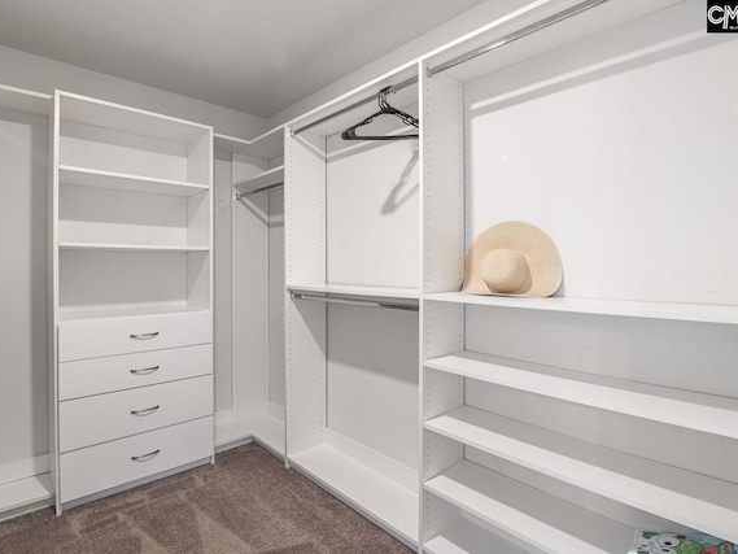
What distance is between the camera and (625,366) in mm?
1507

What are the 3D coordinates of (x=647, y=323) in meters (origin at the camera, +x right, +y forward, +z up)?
(0.95, 1.46, -0.16)

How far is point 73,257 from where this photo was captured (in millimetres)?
2440

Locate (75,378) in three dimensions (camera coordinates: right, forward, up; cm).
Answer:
(-151, 208, -52)

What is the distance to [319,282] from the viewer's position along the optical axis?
2.71 metres

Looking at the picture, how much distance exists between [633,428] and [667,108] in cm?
110

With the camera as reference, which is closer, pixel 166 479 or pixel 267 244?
pixel 166 479

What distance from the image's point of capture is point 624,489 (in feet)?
4.22

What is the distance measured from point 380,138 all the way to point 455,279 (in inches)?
30.7

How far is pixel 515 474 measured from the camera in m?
1.80

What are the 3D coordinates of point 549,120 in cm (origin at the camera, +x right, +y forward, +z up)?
(72, 169, 62)

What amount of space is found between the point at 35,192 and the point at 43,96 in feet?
1.88

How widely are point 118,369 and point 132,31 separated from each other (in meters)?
1.78

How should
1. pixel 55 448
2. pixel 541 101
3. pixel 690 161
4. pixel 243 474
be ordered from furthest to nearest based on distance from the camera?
1. pixel 243 474
2. pixel 55 448
3. pixel 541 101
4. pixel 690 161

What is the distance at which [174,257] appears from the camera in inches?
112

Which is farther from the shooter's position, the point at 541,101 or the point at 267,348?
the point at 267,348

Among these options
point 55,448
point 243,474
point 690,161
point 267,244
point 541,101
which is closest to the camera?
point 690,161

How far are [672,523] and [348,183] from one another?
83.8 inches

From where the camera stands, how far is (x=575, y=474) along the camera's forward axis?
4.50 feet

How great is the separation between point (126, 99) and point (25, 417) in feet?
6.68

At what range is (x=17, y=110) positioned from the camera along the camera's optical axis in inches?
89.2

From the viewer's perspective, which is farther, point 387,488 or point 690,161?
point 387,488

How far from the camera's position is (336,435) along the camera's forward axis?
2667mm
